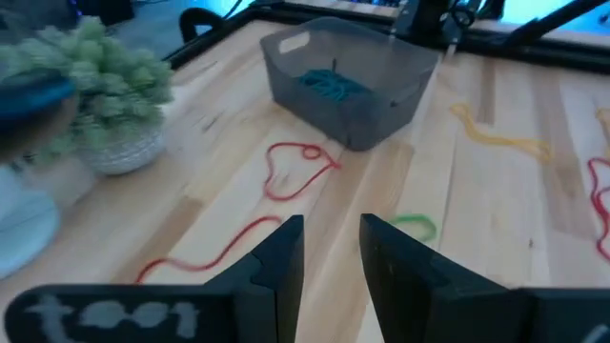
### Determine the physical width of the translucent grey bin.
7.9 in

